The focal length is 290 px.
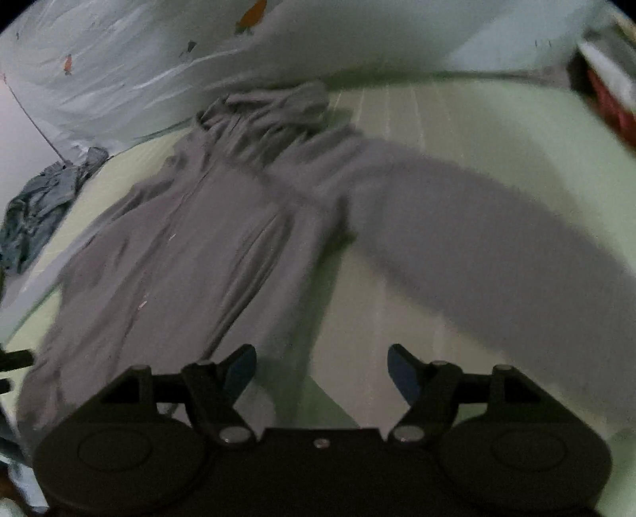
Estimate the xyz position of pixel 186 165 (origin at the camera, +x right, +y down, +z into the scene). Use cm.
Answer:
(-18.3, -14.9, 35.1)

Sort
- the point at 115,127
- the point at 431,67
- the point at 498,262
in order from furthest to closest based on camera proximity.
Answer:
the point at 115,127 > the point at 431,67 > the point at 498,262

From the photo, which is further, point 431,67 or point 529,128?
point 431,67

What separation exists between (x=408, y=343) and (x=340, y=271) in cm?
7.2

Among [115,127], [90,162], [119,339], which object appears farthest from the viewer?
[90,162]

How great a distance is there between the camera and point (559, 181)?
0.208 meters

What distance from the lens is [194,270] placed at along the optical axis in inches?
9.40

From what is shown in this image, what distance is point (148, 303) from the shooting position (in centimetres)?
23.5

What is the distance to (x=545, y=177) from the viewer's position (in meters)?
0.214

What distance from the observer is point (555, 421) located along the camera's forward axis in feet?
0.159

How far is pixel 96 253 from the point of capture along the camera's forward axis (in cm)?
30.3

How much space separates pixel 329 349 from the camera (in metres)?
0.184

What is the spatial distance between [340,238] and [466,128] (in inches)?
8.26

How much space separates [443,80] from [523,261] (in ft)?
1.160

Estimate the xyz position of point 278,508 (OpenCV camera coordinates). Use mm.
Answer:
(-7, 37, 37)

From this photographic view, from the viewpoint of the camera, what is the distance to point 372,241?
0.724 feet

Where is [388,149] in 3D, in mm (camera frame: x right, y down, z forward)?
(67, -131, 284)

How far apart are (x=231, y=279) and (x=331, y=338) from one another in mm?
92

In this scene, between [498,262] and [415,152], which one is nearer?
[498,262]

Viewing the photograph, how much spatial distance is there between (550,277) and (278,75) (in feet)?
1.488

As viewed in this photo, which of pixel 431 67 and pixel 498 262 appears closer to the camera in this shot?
pixel 498 262

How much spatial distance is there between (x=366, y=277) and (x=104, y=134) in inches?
28.75

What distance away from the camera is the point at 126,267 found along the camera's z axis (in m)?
0.270
